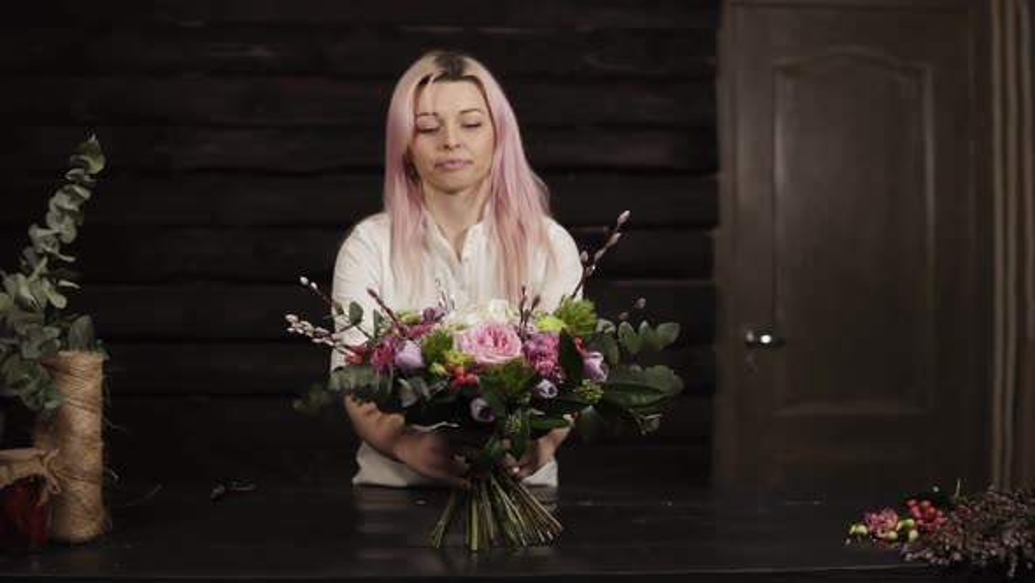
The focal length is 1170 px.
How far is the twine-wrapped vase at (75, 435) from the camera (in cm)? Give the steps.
Edges: (69, 351), (71, 542)
Physical size ≈ 34.4 cm
Apparent size = sqrt((71 - 69)^2 + (542 - 351)^2) = 191 px
Depth = focal length * physical size / apparent size = 1170 * 34.4 / 191 = 210.7 cm
